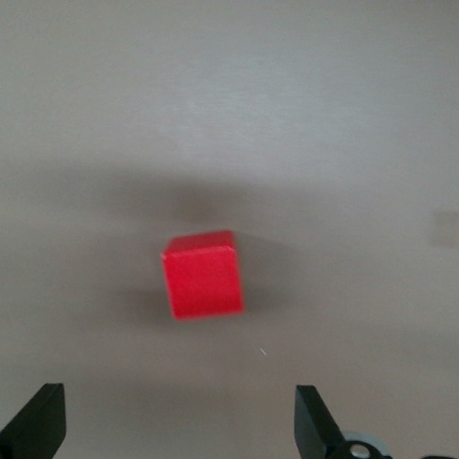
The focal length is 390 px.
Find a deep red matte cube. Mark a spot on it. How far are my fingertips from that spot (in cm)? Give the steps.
Where the fingertips would meet: pixel (181, 394), depth: about 16.4 cm
Deep red matte cube: pixel (201, 261), depth: about 25.3 cm
Ahead = object depth - fingertip depth = 25.3 - 16.4 = 8.9 cm
Right of the fingertips: about 0.7 cm
Down from the fingertips: about -5.2 cm
Distance = sqrt(ahead^2 + right^2 + down^2) = sqrt(8.9^2 + 0.7^2 + (-5.2)^2) = 10.3 cm
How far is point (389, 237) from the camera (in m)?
0.302
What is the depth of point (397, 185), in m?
0.292
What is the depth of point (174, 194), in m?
0.300
